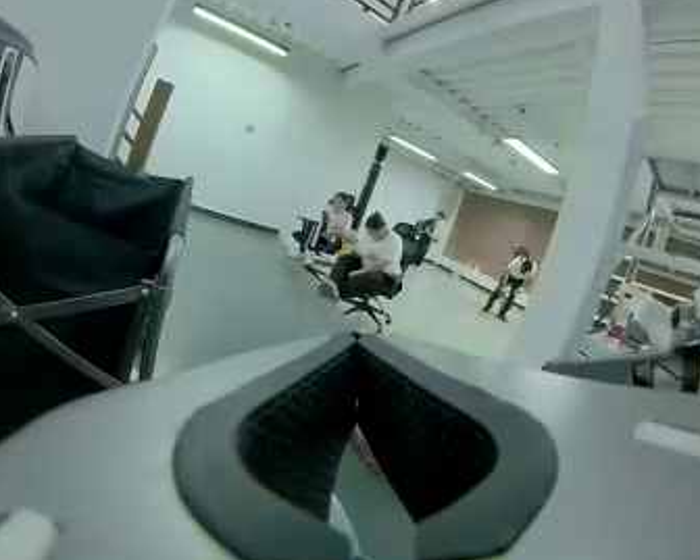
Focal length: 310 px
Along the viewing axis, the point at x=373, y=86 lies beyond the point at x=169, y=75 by 1.08m.
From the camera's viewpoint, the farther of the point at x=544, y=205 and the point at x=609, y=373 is the point at x=544, y=205.
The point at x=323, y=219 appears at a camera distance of 3.64m.
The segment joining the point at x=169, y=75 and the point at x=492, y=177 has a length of 5.06m.
